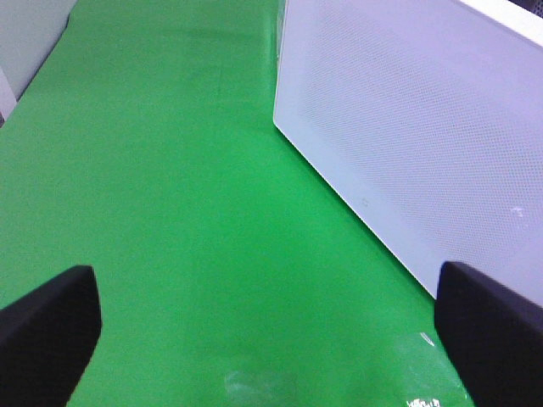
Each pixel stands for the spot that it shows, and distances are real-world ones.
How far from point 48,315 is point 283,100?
43.5cm

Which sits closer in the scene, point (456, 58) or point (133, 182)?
point (456, 58)

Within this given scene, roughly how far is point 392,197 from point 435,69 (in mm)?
130

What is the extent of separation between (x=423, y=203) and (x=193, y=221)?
230 mm

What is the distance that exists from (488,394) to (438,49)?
0.827ft

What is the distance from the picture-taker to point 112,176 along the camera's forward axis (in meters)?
0.480

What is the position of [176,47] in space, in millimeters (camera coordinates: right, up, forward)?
(-150, 219, 672)

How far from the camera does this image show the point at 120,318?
0.368 m

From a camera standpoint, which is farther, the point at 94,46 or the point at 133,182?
the point at 94,46

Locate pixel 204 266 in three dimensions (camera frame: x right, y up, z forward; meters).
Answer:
(-0.063, -0.080, 0.408)

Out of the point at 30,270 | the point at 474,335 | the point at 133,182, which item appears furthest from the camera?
the point at 133,182

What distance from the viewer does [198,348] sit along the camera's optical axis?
355 mm

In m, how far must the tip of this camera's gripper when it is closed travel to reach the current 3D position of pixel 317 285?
0.291

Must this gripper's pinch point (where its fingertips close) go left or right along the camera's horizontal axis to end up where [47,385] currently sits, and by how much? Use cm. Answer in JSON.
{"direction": "left", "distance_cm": 5.0}

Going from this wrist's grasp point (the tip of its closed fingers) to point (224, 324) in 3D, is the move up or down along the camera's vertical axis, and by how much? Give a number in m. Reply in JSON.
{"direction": "down", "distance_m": 0.091}

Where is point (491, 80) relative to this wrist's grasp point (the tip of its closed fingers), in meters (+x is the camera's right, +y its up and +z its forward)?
(0.141, 0.098, 0.148)

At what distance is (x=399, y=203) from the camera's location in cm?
38.7

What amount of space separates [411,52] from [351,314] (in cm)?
23.0

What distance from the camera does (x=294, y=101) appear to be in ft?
1.588

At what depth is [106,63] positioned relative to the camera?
2.077 ft

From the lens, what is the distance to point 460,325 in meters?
0.109

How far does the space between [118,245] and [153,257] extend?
38 mm

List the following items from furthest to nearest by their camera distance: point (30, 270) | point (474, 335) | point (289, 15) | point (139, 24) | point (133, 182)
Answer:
point (139, 24)
point (133, 182)
point (289, 15)
point (30, 270)
point (474, 335)

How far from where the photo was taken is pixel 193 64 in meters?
0.643

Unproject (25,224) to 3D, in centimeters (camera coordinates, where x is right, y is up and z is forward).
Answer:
(-24.8, -4.0, 42.9)

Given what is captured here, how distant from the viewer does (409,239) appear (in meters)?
0.392

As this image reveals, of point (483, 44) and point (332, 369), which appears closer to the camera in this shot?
point (483, 44)
